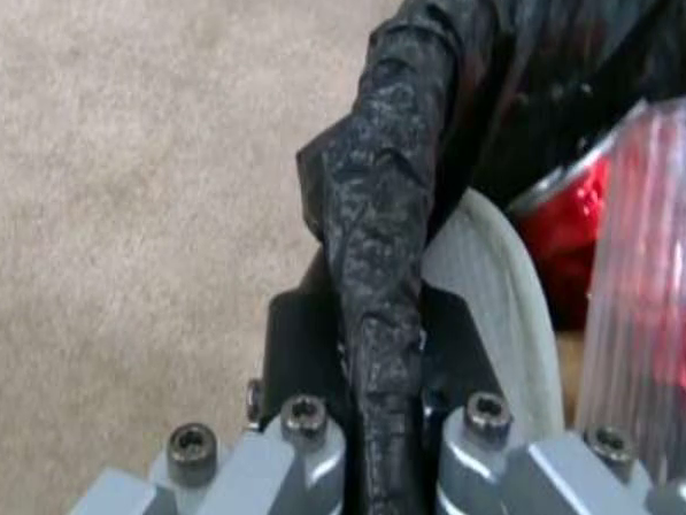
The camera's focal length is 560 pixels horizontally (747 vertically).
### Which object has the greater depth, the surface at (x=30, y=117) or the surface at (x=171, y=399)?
The surface at (x=30, y=117)

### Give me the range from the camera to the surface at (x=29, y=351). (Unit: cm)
53.3 cm

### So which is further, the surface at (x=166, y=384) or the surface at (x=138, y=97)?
The surface at (x=138, y=97)

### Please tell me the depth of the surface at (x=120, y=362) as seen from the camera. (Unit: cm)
54.9 cm

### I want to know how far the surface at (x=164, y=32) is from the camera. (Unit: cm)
84.8 cm

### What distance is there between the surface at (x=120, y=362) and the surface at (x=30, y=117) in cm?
31.6 cm

